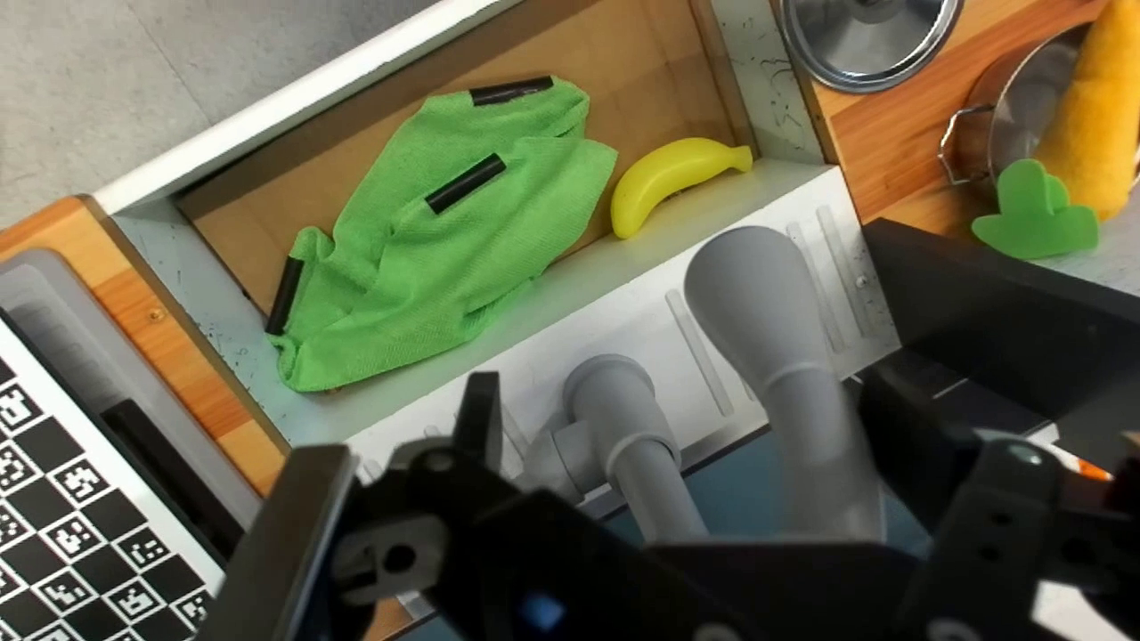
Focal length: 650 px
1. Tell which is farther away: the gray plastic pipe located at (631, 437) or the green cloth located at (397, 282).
The green cloth
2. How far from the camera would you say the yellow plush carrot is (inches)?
11.9 inches
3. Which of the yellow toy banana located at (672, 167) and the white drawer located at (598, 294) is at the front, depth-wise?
The white drawer
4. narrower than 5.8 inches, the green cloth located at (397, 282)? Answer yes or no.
Yes
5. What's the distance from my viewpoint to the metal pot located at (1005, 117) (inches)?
12.6 inches
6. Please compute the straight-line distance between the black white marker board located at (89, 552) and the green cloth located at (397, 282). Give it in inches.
7.5 inches
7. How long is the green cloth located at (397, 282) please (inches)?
9.5 inches
